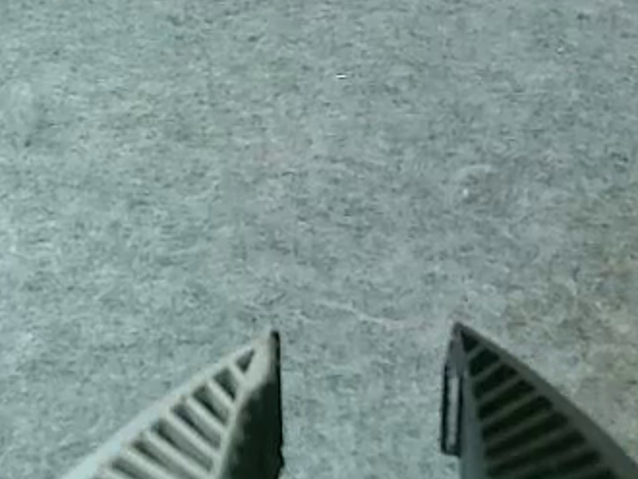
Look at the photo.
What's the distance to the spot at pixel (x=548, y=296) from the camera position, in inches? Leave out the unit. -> 10.6
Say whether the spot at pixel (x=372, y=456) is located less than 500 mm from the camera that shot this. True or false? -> true
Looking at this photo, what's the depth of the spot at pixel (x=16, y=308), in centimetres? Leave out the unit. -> 27.1
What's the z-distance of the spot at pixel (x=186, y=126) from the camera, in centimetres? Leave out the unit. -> 32.7
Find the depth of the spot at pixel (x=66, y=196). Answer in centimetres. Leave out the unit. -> 30.3
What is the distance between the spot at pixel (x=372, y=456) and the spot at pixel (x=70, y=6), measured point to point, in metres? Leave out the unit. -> 0.248
